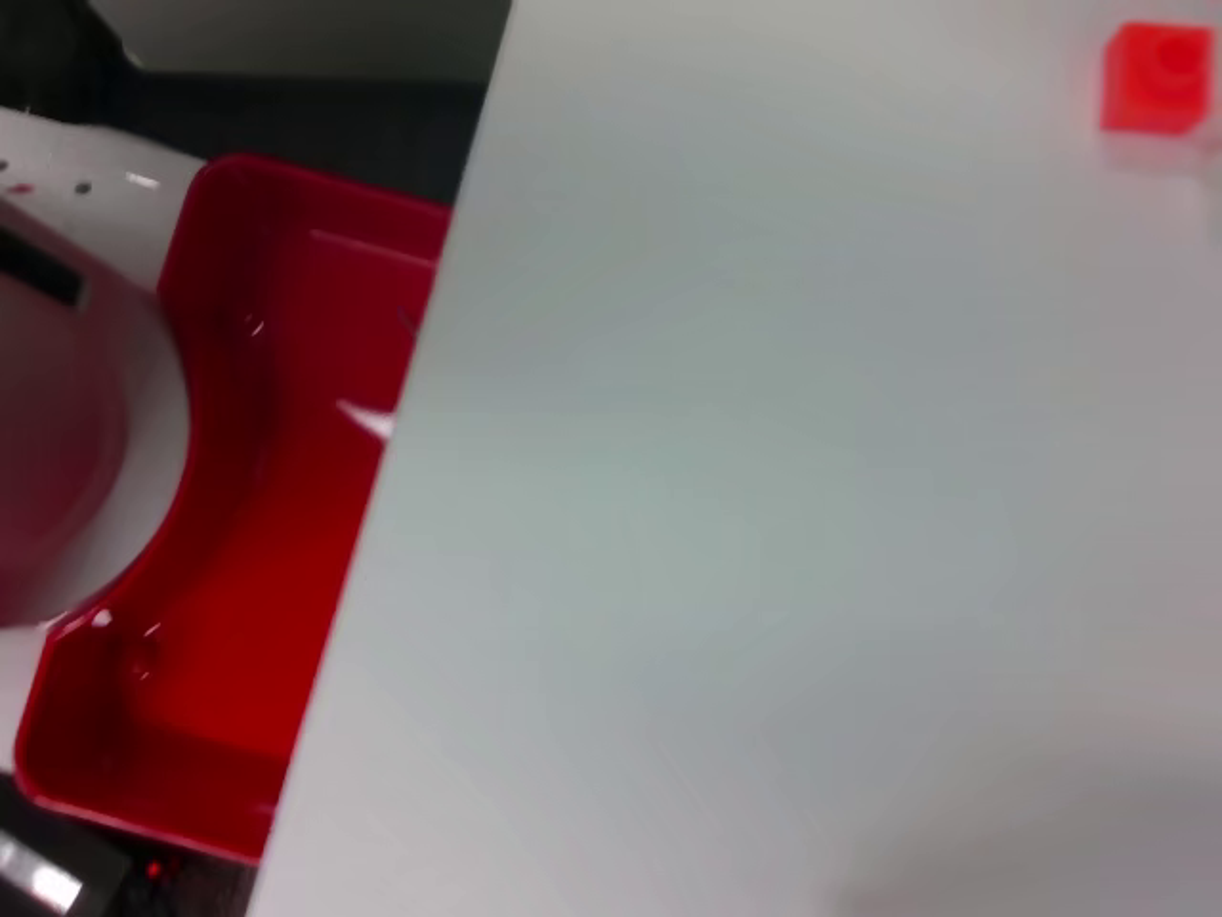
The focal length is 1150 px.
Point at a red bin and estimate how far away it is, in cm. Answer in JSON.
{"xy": [247, 575], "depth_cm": 70.4}
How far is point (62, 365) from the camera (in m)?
0.548
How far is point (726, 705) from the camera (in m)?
0.197
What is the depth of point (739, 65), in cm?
20.9
